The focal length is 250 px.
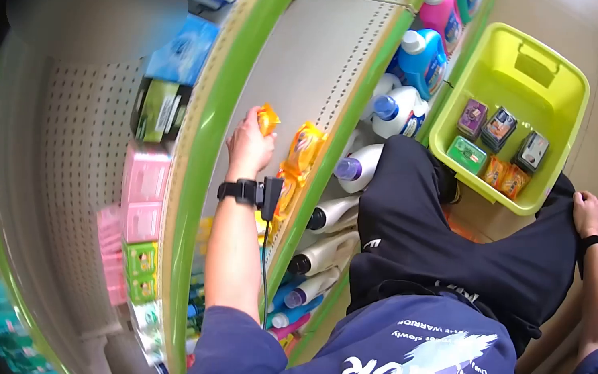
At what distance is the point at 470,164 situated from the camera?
23.08 inches

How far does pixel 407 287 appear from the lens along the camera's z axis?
0.35 metres

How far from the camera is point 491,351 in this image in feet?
0.61

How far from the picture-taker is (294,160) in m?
0.50

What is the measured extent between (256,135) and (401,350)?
35.1 cm

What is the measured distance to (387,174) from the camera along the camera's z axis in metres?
0.46

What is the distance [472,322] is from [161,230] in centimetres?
47.4

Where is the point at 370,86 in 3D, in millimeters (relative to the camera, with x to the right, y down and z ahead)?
(132, -198, 439)

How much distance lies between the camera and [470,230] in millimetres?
699

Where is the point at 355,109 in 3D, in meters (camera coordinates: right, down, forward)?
(0.105, -0.152, 0.457)

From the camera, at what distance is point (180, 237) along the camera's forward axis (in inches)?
12.24

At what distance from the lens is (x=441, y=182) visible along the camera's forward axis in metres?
0.55

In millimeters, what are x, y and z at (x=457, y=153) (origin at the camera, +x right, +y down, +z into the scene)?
(460, -107, 615)

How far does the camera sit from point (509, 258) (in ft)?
0.91

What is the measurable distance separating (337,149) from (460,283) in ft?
1.10

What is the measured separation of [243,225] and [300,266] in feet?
1.24
